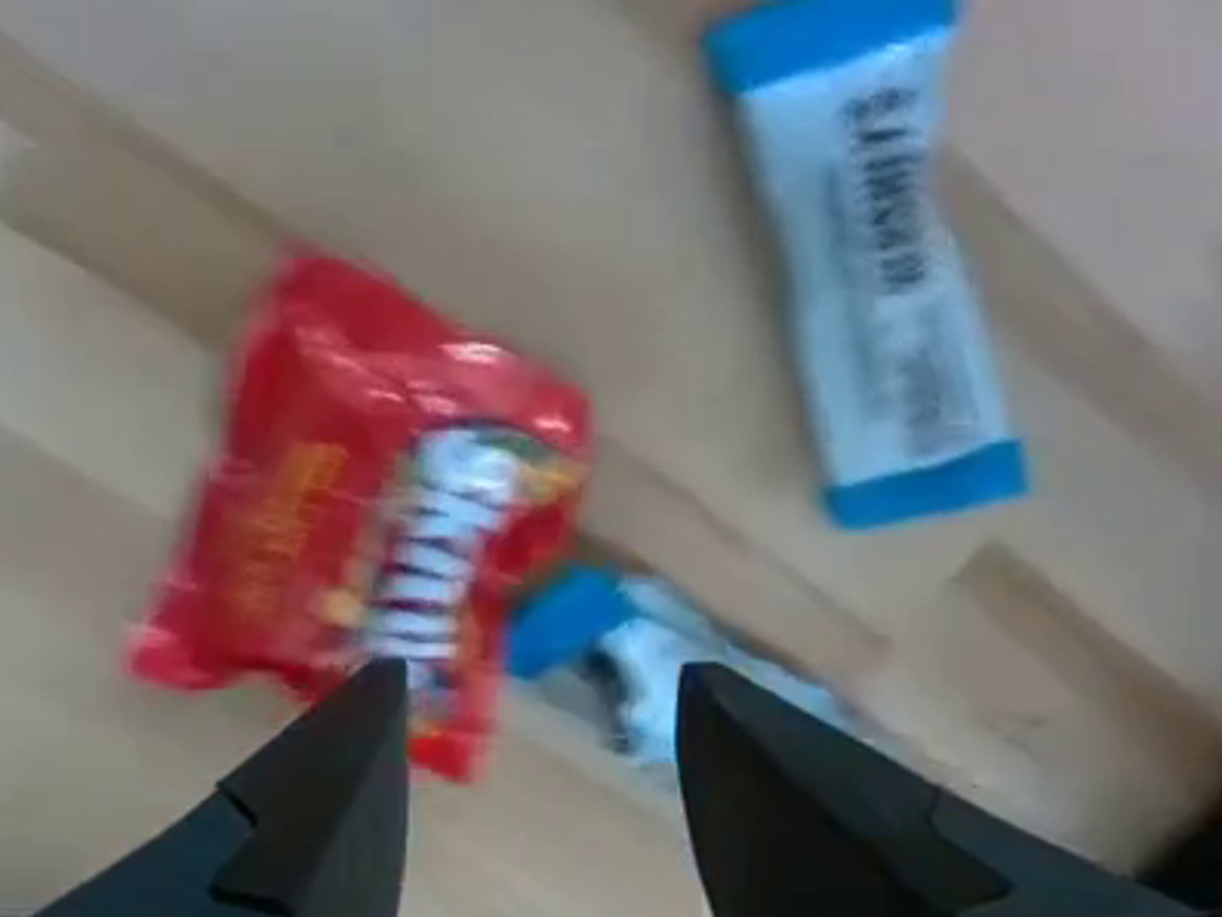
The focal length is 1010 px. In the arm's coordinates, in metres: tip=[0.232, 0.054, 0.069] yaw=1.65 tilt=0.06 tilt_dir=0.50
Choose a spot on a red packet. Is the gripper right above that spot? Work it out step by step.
Red packet: pixel (401, 466)
Going straight down, the gripper lands at: (530, 506)
Error right in the picture ≈ -0.020 m
Error up in the picture ≈ 0.008 m
Picture right, in the arm's axes = (cos(yaw), sin(yaw)) = (cos(1.65), sin(1.65)) = (-0.079, 0.997)
Picture up, in the arm's axes = (-sin(yaw), cos(yaw)) = (-0.997, -0.079)
Move = error right * picture right + error up * picture up = -0.020 * (-0.079, 0.997) + 0.008 * (-0.997, -0.079) = (-0.006, -0.021) m
Target = tip + move = (0.232, 0.054) + (-0.006, -0.021) = (0.226, 0.033) m
Distance to move = sqrt((-0.006)^2 + (-0.021)^2) = 0.022 m
Lined up (within 0.02 m)? 0.022 >= 0.02, so no
